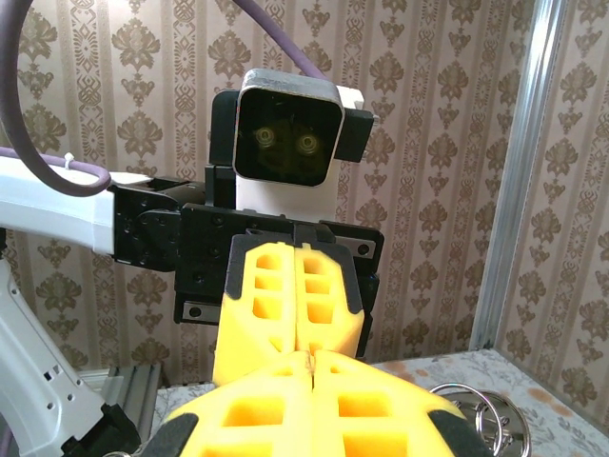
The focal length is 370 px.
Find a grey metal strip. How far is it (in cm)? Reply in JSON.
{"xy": [481, 337], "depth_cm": 88.8}
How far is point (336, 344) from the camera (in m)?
0.120
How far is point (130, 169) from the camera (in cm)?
61.0
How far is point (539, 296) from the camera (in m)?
0.767
